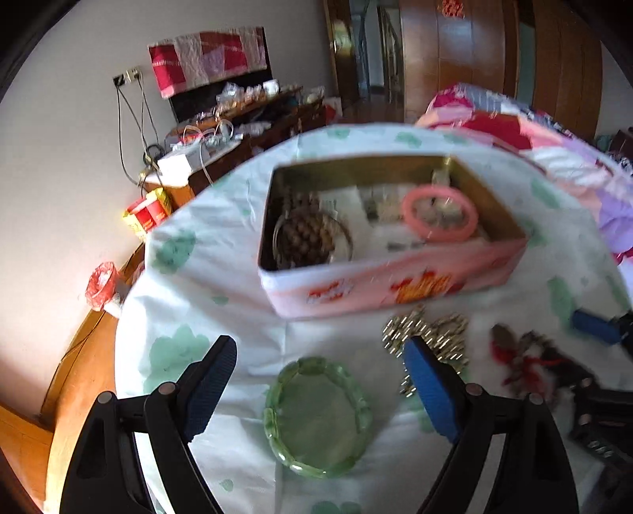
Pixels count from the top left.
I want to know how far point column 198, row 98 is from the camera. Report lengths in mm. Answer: about 995 mm
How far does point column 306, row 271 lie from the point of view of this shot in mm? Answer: about 132 mm
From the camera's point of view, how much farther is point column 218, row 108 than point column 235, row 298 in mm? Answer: about 874 mm
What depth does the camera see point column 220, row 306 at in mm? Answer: about 168 mm
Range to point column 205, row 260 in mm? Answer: about 202 mm
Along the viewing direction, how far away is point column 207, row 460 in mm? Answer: about 95 mm
